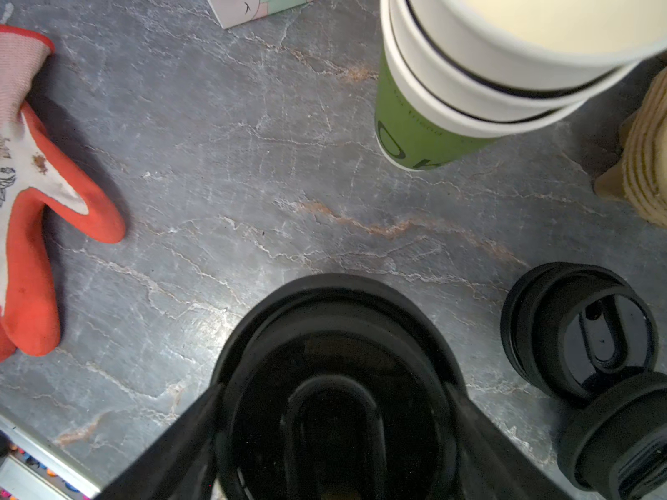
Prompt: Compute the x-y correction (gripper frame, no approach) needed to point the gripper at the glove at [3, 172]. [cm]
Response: It's 22.3 cm to the left and 4.3 cm up in the gripper's frame.

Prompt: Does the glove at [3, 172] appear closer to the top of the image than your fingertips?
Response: Yes.

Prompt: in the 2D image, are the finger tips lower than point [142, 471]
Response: No.

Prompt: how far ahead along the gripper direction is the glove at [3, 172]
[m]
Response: 0.125 m or so.

